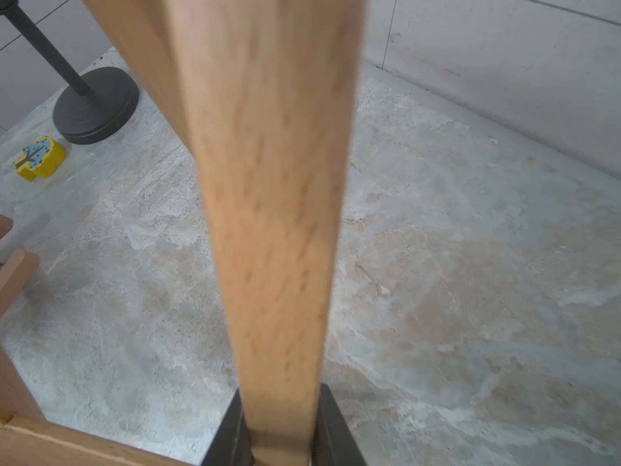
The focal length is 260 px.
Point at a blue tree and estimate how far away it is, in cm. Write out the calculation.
Position in the image: (39, 159)
Edges: (23, 177), (55, 141)
Apparent span = √((55 - 23)² + (177 - 141)²) = 48 px
Physical span ≈ 6.0 cm
Distance = focal length · physical span / apparent span = 260 · 6.0 / 48 = 32.5 cm
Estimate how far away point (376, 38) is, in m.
0.299
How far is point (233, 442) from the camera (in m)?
0.065
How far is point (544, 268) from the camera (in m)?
0.199
